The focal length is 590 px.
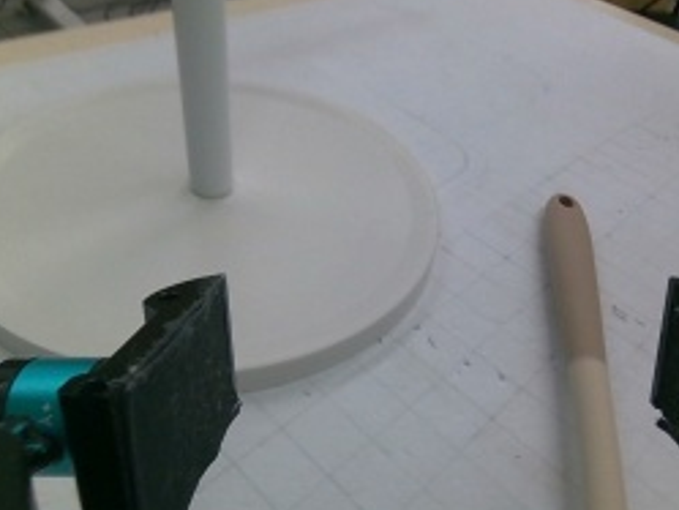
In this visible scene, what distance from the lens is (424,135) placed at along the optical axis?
0.352m

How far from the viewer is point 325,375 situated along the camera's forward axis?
0.217m

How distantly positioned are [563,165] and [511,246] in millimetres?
94

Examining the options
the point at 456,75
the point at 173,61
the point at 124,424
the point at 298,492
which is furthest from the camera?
the point at 456,75

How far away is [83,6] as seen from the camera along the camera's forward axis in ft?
6.545

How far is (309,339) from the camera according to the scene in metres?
0.215

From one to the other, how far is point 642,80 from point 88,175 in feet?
1.335

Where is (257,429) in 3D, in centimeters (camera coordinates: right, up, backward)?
(-2.7, -5.8, -19.8)

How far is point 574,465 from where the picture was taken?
0.646 feet

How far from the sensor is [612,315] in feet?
0.834

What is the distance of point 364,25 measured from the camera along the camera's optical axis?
1.524 ft

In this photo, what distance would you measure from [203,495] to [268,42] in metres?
0.327

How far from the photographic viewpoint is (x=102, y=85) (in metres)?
0.353

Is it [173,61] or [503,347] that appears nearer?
[503,347]

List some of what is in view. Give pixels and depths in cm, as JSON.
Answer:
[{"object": "spatula handle", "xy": [587, 366], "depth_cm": 21.9}]

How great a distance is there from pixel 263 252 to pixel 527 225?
0.137 m

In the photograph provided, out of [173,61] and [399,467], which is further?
[173,61]

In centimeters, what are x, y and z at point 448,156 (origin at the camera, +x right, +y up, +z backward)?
(6.3, 5.6, -33.8)
